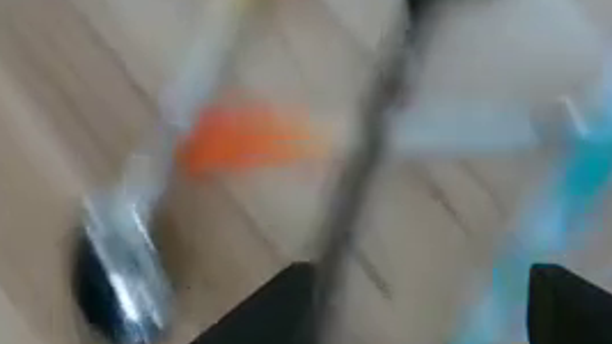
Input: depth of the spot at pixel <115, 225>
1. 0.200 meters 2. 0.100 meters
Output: 1
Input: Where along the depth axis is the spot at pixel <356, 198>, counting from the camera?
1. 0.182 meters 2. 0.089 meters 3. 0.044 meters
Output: 1
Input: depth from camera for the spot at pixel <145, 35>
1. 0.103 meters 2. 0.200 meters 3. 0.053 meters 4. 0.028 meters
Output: 2
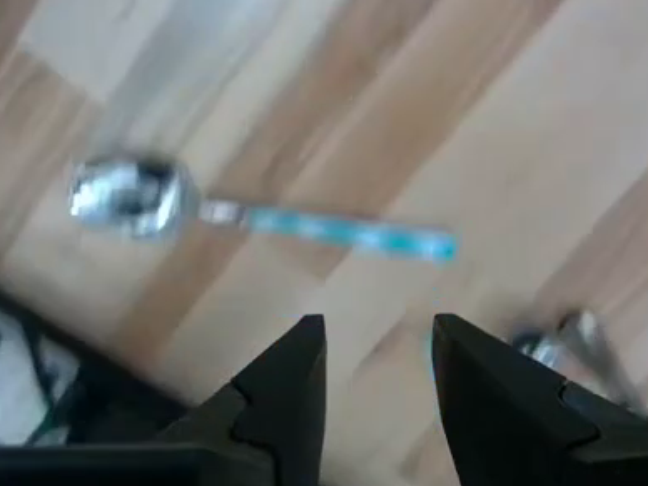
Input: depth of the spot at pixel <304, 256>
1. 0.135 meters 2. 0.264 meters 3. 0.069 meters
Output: 2
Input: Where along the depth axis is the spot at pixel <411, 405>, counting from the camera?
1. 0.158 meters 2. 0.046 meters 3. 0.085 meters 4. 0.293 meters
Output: 4
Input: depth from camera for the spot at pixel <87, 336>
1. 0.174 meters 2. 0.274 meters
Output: 2
